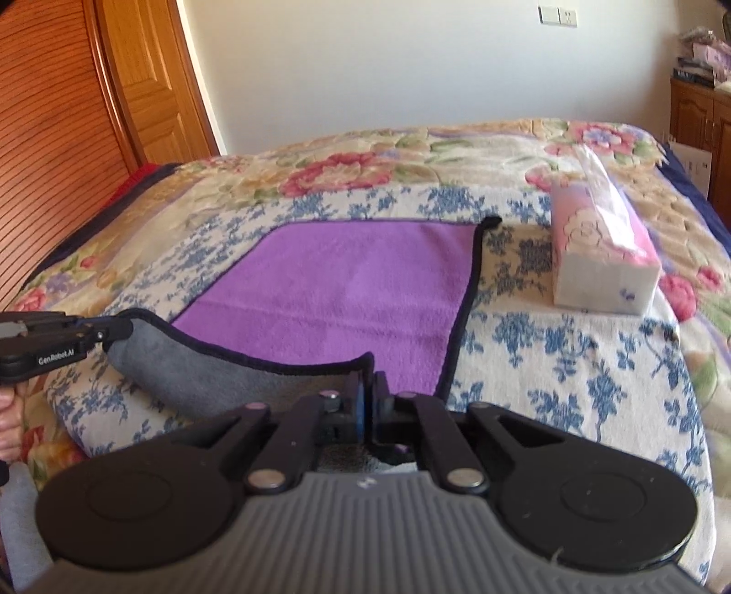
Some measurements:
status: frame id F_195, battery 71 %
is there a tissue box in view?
Yes, on the right.
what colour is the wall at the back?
The back wall is a pale grey-white.
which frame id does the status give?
The frame id is F_195.
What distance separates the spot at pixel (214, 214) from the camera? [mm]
653 millimeters
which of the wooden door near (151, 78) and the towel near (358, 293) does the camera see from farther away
the wooden door
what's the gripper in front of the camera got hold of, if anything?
It's gripping the dark-edged corner of a cloth.
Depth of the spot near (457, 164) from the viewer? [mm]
618 millimeters
